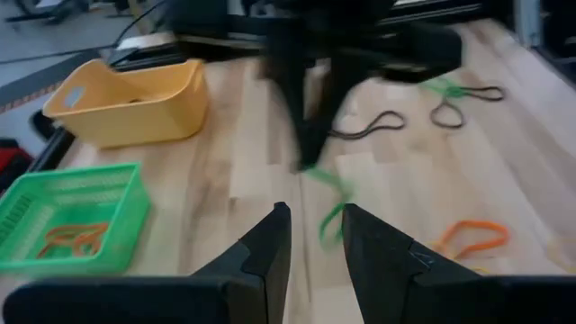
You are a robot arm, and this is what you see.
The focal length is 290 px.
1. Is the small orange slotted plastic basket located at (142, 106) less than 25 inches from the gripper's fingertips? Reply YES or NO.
YES
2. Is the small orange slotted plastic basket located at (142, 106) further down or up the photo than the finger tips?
up
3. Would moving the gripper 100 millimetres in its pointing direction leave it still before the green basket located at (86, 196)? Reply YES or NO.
YES
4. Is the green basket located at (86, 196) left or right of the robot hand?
left
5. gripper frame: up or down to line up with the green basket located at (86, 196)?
down
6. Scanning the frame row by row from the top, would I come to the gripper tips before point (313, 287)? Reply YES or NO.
YES
